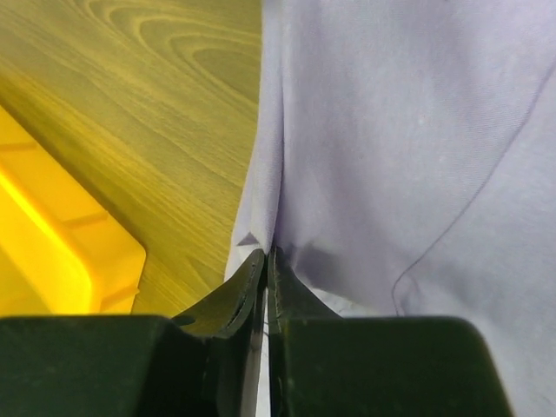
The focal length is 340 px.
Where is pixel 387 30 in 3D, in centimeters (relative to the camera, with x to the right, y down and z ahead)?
(4.6, -7.6, 14.4)

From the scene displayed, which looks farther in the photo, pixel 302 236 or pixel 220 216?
pixel 220 216

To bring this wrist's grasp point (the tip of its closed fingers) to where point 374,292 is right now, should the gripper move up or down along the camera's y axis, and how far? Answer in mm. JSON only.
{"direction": "down", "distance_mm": 23}

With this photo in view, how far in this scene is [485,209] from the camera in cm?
14.3

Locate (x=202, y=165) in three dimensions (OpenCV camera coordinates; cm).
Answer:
(-5.4, -3.2, 24.3)

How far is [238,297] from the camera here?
0.09 m

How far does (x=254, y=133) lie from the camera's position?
8.33 inches

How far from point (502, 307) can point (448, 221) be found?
43 mm

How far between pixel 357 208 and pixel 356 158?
0.080ft

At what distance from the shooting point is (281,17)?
16.6 centimetres

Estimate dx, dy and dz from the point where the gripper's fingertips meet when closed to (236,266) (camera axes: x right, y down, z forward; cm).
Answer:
(-2.5, 1.9, 8.9)

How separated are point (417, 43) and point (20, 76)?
0.40m

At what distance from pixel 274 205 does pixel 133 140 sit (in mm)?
159

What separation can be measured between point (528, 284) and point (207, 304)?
0.434 feet

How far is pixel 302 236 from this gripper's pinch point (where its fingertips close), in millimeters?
38

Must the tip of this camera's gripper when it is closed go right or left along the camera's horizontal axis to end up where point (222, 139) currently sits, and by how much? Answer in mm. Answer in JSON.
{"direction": "left", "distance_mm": 32}

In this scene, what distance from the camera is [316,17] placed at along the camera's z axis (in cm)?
15.8

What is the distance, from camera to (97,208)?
30.2 cm

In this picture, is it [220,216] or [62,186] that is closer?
[220,216]

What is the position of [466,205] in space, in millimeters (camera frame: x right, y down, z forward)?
(81, -2, 147)

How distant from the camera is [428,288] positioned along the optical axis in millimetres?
163

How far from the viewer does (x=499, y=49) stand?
0.13 m

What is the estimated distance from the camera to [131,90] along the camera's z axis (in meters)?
0.27

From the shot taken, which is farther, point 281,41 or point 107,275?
point 107,275

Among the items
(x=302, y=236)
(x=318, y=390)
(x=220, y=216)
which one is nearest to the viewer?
(x=318, y=390)

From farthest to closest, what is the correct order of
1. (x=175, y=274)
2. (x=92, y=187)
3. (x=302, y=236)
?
(x=92, y=187) → (x=175, y=274) → (x=302, y=236)

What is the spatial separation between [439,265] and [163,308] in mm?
246
